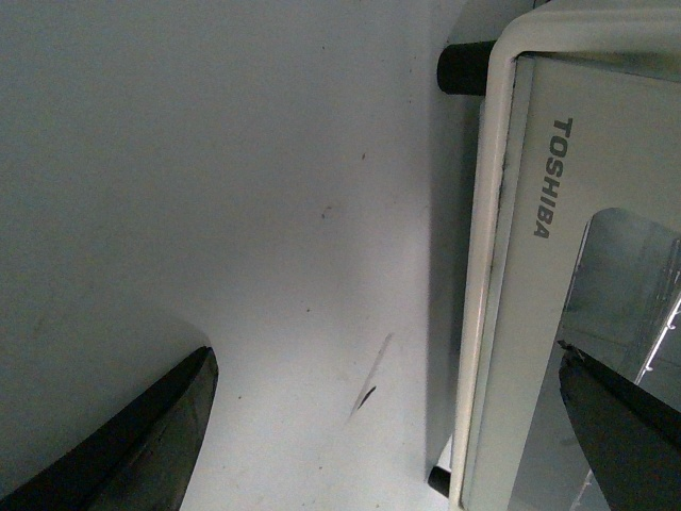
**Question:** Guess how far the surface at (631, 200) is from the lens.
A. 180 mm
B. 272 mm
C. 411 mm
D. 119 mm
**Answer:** D.

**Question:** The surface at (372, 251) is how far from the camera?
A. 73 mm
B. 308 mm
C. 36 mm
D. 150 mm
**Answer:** D.

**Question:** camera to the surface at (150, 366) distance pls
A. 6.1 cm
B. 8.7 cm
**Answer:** B.

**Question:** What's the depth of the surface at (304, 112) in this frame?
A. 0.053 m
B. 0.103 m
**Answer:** B.

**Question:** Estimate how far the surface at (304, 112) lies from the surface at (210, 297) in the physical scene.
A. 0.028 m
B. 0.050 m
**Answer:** B.

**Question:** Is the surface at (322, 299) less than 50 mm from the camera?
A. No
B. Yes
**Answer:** A.

